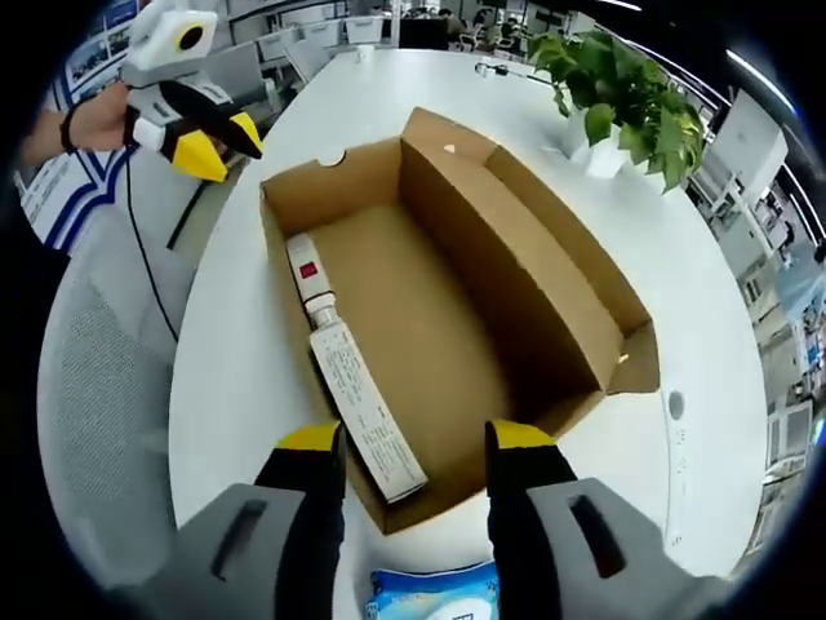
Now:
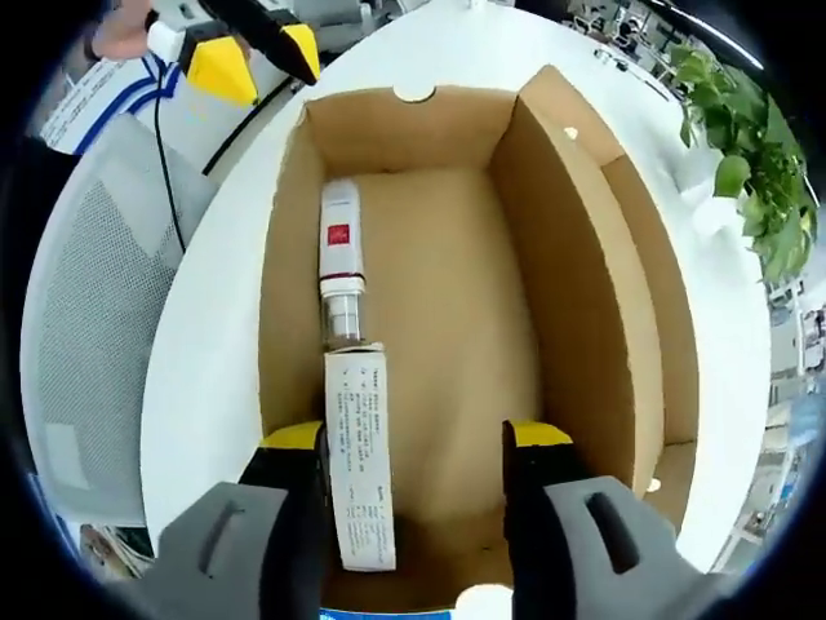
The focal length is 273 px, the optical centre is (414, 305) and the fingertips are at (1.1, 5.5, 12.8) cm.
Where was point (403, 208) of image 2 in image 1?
[347, 245]
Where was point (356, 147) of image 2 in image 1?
[302, 210]
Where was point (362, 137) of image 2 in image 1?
[305, 200]
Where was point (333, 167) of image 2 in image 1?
[289, 228]
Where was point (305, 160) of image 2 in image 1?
[271, 226]
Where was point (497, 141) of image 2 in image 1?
[398, 176]
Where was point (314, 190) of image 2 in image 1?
[281, 246]
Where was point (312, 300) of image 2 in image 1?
[303, 316]
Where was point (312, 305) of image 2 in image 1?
[304, 319]
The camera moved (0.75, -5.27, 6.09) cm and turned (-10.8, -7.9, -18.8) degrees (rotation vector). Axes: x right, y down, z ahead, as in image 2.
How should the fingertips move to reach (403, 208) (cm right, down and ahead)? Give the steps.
In image 1: (347, 245)
Lens distortion: small
Corrected for the turn = (347, 245) rotated by (10.8, 7.9, 18.8) degrees = (415, 177)
Shift in y = 177 - 208 = -31 px
Pixels from centre = 177 - 305 = -128 px
Depth = (focal length * move down - pixels from centre * move ahead) / shift = (273 * (-5.27) - (-128) * 6.09) / (-31) = (-1438.71 - (-779.52)) / (-31) = -659.19 / (-31) = 21.3 cm
Right of the camera ~ -0.9 cm
Down from the camera ~ -7.9 cm
Offset = (right, down, depth) - fingertips = (-0.9, -7.9, 21.3) - (1.1, 5.5, 12.8) = (-2.0, -13.4, 8.5) cm
Is that point where the fingertips would close? no
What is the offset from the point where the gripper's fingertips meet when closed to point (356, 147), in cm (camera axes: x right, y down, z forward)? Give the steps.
In image 1: (302, 210)
Lens distortion: too large to triangulate
Estimated depth ~ 17.9 cm
Right of the camera ~ -4.3 cm
Down from the camera ~ -11.9 cm
Offset = (right, down, depth) - fingertips = (-4.3, -11.9, 17.9) - (1.1, 5.5, 12.8) = (-5.4, -17.4, 5.1) cm
Is that point where the fingertips would close? no
